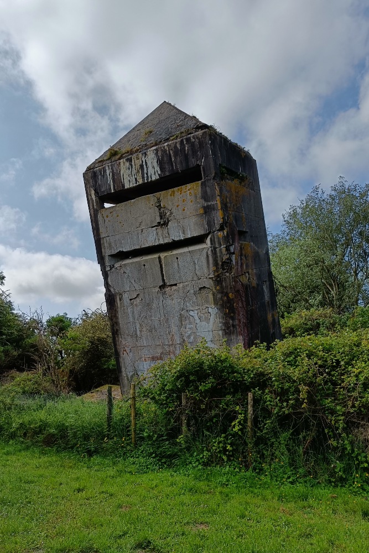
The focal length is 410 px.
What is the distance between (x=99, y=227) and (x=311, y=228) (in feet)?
47.1

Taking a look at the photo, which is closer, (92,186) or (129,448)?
(129,448)

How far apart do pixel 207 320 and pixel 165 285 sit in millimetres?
1142

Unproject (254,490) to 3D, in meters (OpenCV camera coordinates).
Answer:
(0.84, 2.57, 4.93)

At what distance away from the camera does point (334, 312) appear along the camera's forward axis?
1595cm

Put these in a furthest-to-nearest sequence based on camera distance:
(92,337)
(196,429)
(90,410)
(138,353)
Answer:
(92,337), (138,353), (90,410), (196,429)

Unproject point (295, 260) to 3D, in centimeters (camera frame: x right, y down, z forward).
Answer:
(531, -76, 1967)

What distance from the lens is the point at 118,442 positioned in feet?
20.9

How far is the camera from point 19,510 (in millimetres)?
4793

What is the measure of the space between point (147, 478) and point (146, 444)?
0.67 m

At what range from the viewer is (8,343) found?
14.6 metres

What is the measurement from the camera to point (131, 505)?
477 cm

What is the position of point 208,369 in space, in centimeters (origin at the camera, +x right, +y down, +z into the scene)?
(34, 132, 579)

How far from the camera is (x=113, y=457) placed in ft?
20.2

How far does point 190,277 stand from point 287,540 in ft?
15.6

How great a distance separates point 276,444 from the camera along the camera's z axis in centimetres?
532

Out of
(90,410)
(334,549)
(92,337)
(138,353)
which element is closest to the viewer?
(334,549)

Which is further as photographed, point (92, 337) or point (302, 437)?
point (92, 337)

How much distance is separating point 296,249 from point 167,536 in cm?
1719

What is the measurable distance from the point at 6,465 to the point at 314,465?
4499 mm

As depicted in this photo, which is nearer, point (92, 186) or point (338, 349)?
point (338, 349)

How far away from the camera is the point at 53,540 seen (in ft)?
13.5

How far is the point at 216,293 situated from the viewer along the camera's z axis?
7625 millimetres
